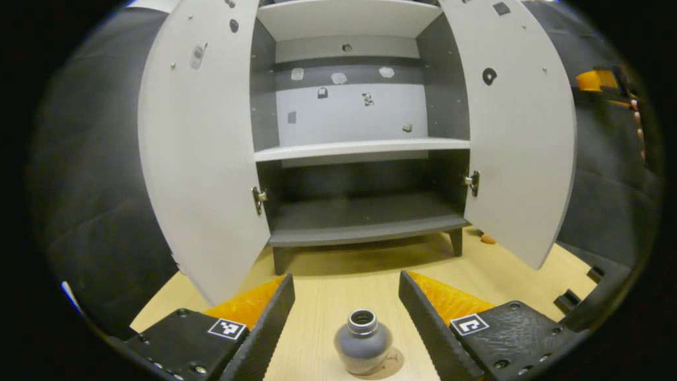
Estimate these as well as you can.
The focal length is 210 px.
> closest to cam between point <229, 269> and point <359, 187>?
point <229, 269>
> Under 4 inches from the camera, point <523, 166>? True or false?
false
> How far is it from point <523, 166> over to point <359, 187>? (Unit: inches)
18.0 inches
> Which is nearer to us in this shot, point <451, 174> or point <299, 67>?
point <451, 174>
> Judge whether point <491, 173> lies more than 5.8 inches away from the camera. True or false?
true
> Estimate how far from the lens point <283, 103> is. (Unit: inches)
23.0 inches
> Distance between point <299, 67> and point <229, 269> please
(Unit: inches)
25.0 inches
